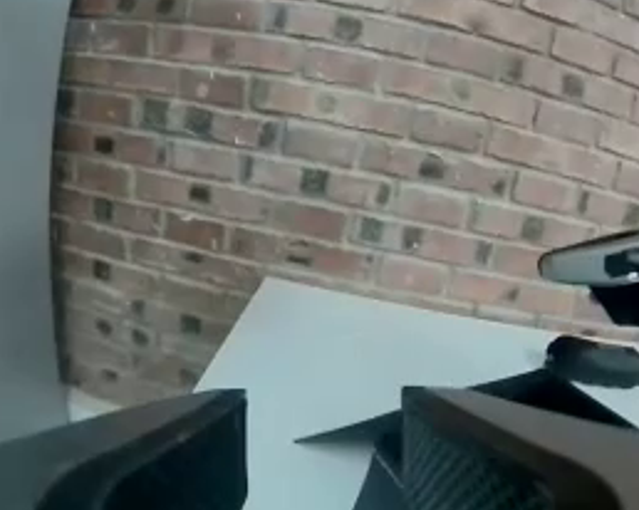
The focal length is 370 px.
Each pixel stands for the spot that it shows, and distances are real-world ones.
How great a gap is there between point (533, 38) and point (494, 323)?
1.548 feet

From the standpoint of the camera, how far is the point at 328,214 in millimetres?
581

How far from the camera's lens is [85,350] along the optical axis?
0.715 metres

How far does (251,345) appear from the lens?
0.441m

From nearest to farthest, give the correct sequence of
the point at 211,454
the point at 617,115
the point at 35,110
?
the point at 211,454, the point at 35,110, the point at 617,115

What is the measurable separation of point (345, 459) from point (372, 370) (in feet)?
0.471

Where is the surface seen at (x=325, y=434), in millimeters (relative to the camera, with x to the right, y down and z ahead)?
(6, 168, 336)

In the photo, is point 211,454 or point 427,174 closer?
point 211,454

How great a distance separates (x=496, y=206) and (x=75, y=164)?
2.382ft

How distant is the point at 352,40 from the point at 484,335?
0.502 m

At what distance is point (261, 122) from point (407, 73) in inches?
9.22

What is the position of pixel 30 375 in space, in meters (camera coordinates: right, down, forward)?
(-0.512, 0.231, 0.567)

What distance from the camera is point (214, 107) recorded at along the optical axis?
538 mm

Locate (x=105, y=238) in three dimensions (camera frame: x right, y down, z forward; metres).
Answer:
(-0.390, -0.021, 0.626)

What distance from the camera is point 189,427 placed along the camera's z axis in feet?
0.254

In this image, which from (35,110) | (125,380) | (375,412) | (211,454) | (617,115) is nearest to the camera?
(211,454)

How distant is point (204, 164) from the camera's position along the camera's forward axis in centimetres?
56.8

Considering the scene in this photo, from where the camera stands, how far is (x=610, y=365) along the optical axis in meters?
0.432

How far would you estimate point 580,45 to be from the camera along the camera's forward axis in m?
0.457

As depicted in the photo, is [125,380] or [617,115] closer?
[617,115]

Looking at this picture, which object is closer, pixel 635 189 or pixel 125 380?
pixel 635 189

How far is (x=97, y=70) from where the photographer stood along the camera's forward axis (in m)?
0.525

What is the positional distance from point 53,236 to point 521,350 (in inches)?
33.58
